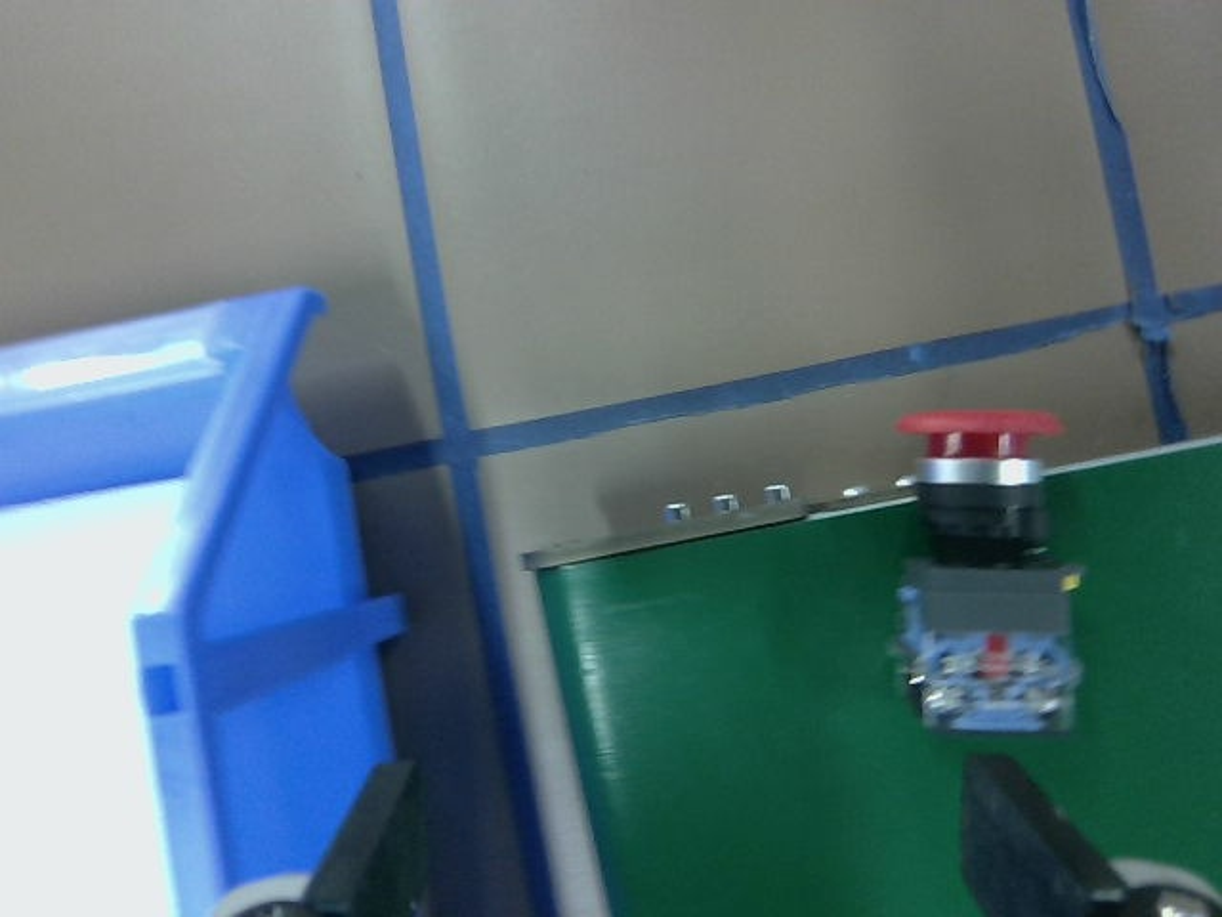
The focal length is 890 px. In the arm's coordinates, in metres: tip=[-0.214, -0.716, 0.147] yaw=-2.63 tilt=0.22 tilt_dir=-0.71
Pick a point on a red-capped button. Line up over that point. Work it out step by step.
Red-capped button: pixel (961, 434)
Spot straight below the gripper: (688, 701)
Error right in the picture: about 0.076 m
Error up in the picture: about 0.071 m
Picture right, in the arm's axes = (cos(yaw), sin(yaw)) = (cos(-2.63), sin(-2.63)) = (-0.872, -0.490)
Picture up, in the arm's axes = (-sin(yaw), cos(yaw)) = (0.490, -0.872)
Move = error right * picture right + error up * picture up = 0.076 * (-0.872, -0.490) + 0.071 * (0.490, -0.872) = (-0.031, -0.099) m
Target = tip + move = (-0.214, -0.716) + (-0.031, -0.099) = (-0.245, -0.815) m
Length of the move = sqrt((-0.031)^2 + (-0.099)^2) = 0.104 m
Lined up before moving (within 0.02 m)? 0.104 >= 0.02, so no
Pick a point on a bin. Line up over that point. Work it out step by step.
Bin: pixel (197, 629)
Spot straight below the gripper: (688, 701)
Error right in the picture: about -0.104 m
Error up in the picture: about 0.027 m
Picture right, in the arm's axes = (cos(yaw), sin(yaw)) = (cos(-2.63), sin(-2.63)) = (-0.872, -0.490)
Picture up, in the arm's axes = (-sin(yaw), cos(yaw)) = (0.490, -0.872)
Move = error right * picture right + error up * picture up = -0.104 * (-0.872, -0.490) + 0.027 * (0.490, -0.872) = (0.104, 0.027) m
Target = tip + move = (-0.214, -0.716) + (0.104, 0.027) = (-0.110, -0.689) m
Length of the move = sqrt(0.104^2 + 0.027^2) = 0.107 m
Lined up before moving (within 0.02 m)? 0.107 >= 0.02, so no
